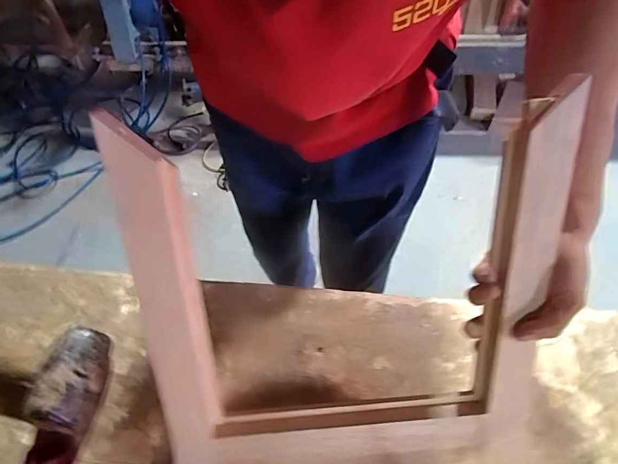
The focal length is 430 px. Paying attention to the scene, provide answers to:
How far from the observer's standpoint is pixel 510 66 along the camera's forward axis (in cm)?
137.2

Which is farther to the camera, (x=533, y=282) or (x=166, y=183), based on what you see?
(x=533, y=282)

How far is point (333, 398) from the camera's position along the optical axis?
0.521 meters

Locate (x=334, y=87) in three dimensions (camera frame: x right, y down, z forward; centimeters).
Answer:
(1.8, -10.4, 30.7)

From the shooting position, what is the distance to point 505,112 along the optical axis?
1635mm

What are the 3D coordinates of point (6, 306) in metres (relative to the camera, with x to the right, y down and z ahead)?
(-0.433, 0.106, 0.598)

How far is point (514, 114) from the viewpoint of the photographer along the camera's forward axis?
5.274 ft

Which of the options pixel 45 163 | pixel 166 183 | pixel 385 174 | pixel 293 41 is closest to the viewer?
pixel 293 41

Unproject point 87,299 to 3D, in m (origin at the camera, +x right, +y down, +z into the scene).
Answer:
(-0.314, 0.095, 0.592)

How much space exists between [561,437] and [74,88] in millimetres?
2218

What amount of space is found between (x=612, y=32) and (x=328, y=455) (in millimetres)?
475

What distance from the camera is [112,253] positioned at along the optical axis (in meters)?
1.554

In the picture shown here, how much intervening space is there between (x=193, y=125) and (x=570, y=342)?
1.665 meters

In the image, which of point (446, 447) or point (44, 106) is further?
point (44, 106)

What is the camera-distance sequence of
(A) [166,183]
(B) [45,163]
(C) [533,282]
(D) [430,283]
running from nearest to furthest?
(A) [166,183] → (C) [533,282] → (D) [430,283] → (B) [45,163]

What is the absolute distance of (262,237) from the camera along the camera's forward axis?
0.926 meters

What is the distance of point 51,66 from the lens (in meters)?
1.922

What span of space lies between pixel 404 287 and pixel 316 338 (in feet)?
3.558

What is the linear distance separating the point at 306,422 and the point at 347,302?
17.8cm

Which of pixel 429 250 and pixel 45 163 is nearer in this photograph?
pixel 429 250

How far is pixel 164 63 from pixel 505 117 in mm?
1286

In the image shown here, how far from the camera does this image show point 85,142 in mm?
1859

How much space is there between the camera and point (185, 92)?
1.879 metres
